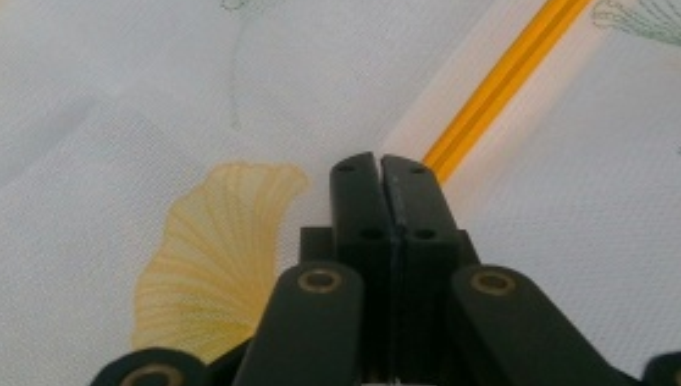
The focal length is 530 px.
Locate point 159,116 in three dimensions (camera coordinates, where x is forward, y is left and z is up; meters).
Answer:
(0.122, 0.041, 0.017)

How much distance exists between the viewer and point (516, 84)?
0.128 meters

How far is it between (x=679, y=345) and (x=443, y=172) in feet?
0.206

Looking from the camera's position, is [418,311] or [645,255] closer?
[418,311]

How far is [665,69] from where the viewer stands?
0.431ft

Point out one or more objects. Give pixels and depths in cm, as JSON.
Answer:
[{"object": "zip", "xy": [521, 42], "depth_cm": 13.2}]

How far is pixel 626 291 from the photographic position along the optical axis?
11.4 centimetres

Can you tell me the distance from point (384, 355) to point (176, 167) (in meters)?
0.064

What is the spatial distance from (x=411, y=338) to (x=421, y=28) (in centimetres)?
8.1

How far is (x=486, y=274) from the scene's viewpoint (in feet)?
0.246

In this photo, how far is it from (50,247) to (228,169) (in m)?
0.041

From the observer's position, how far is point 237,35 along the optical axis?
12.9cm

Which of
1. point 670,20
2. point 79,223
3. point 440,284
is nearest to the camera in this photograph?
point 440,284

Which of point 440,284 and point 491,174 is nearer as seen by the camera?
point 440,284

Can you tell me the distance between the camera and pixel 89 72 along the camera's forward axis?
12.5 cm

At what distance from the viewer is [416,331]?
81 mm

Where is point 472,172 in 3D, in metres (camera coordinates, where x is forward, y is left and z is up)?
(0.120, -0.030, 0.005)

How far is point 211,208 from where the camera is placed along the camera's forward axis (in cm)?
11.5
